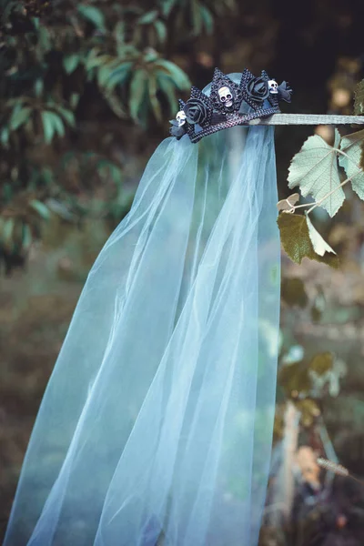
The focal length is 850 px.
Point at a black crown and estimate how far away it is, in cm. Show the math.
Location: (228, 105)
Endpoints: (172, 124), (288, 85)
Apparent size = √((288 − 172)² + (124 − 85)²) = 122 px
Real size ≈ 15.4 cm
Distance from the camera = focal length × real size / apparent size = 850 × 15.4 / 122 = 107.3 cm
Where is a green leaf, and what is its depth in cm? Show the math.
Location: (318, 172)
Endpoints: (309, 136), (330, 216)
Apparent size = √((330 − 309)² + (216 − 136)²) = 83 px
Real size ≈ 10.2 cm
Distance from the camera = focal length × real size / apparent size = 850 × 10.2 / 83 = 104.5 cm
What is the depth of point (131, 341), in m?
1.154
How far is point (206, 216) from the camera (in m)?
1.208
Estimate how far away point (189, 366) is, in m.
1.099
